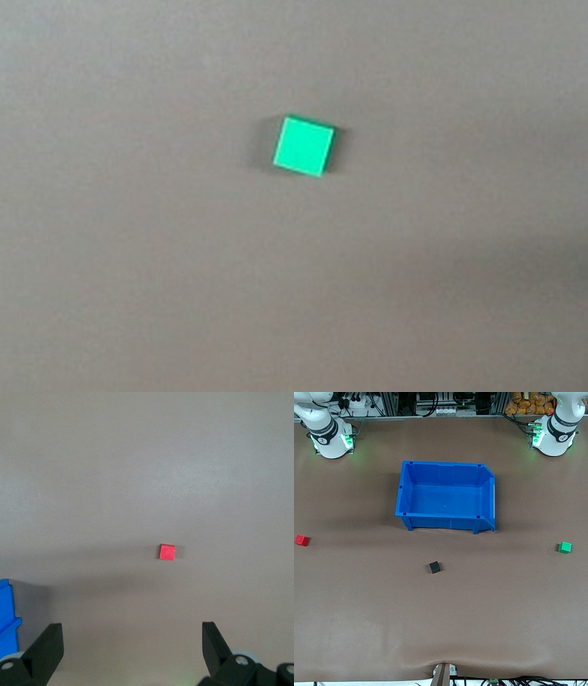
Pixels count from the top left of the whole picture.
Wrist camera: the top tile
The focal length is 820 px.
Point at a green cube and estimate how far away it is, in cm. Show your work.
Location: (306, 146)
Edges: (297, 171), (311, 120)
Size in pixels = sqrt((311 - 297)^2 + (171 - 120)^2) = 53 px
True size: about 3.7 cm
Distance = focal length * true size / size in pixels = 820 * 3.7 / 53 = 57.2 cm
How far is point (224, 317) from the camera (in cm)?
63.2
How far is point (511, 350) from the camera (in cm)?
62.8
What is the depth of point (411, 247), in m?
0.614
